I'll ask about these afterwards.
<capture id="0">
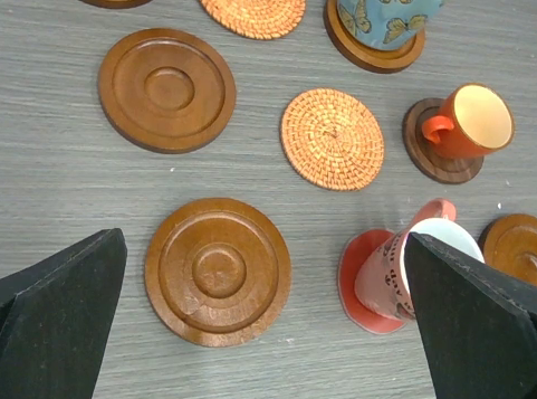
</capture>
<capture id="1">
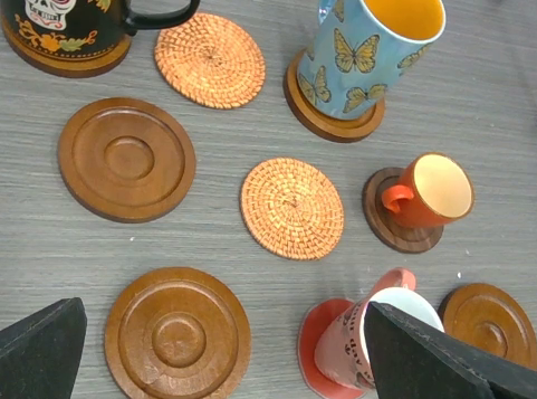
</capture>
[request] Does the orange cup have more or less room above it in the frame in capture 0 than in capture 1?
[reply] Less
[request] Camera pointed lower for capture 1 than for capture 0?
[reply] No
